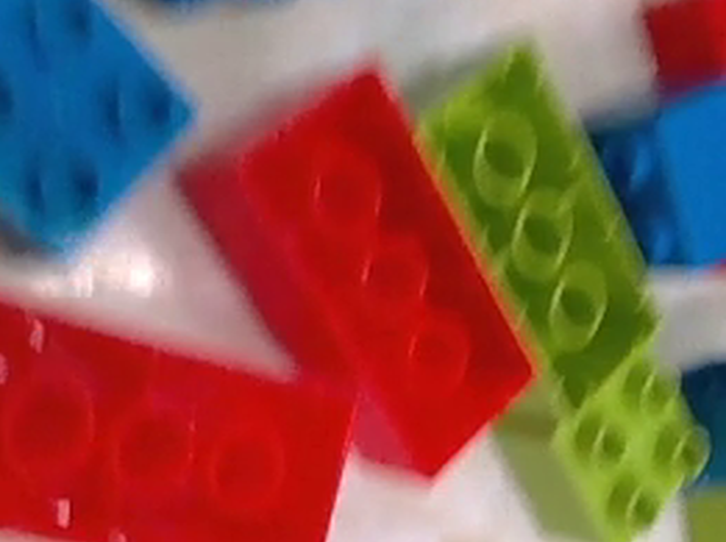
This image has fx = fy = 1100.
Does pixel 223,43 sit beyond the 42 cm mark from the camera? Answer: Nope.
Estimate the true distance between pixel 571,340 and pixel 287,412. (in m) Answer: 0.061 m or so.
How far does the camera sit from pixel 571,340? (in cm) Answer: Pixel 571,340 sits about 20.2 cm away.
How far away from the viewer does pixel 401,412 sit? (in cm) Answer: Roughly 18.3 cm from the viewpoint.
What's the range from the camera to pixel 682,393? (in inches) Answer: Looks like 9.5 in.
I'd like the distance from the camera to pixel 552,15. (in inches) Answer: Pixel 552,15 sits about 9.0 in away.
